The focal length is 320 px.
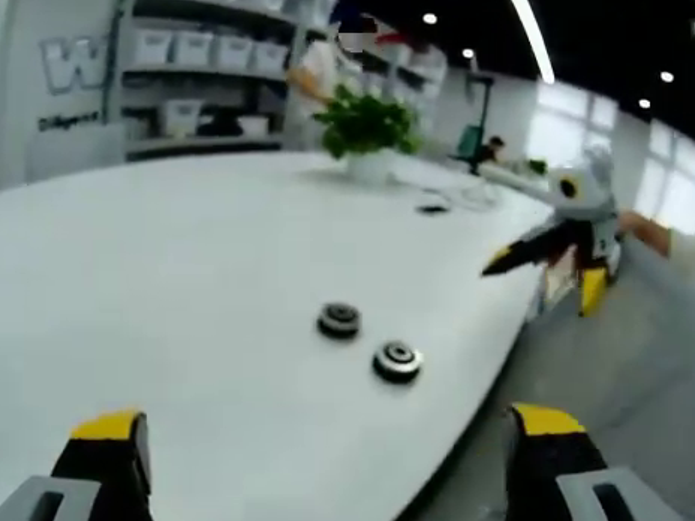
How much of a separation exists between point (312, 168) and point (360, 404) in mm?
991

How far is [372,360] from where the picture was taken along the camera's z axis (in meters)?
0.29

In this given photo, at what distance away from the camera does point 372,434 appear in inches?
8.31

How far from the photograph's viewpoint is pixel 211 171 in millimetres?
883

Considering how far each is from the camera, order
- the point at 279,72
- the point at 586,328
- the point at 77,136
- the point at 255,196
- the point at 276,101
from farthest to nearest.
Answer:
the point at 276,101, the point at 279,72, the point at 77,136, the point at 255,196, the point at 586,328

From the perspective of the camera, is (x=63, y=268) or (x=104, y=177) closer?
(x=63, y=268)

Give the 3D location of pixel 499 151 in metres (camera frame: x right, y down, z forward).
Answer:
(2.288, -1.609, 4.178)

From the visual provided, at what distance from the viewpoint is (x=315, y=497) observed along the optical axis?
15.8cm

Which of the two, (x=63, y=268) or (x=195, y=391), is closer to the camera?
(x=195, y=391)

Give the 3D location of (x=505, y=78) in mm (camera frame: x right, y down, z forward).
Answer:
(2629, -2942, 4112)

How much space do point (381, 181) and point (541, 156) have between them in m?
4.42

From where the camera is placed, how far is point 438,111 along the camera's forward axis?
15.882 ft

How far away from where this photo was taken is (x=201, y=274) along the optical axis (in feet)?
1.19

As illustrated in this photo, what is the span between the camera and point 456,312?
1.274ft

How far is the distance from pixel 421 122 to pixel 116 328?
462.8cm

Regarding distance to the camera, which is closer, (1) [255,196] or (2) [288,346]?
(2) [288,346]

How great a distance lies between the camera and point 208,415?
0.20m

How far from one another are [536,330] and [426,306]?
0.15 meters

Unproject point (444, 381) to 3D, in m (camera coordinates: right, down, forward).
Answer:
(0.092, 0.112, 0.275)

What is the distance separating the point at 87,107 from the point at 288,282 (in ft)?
8.58

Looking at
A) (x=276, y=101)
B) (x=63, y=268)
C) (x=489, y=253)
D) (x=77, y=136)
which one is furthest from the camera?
(x=276, y=101)

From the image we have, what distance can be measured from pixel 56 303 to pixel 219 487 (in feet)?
0.93

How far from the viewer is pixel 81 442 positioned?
6.0 centimetres
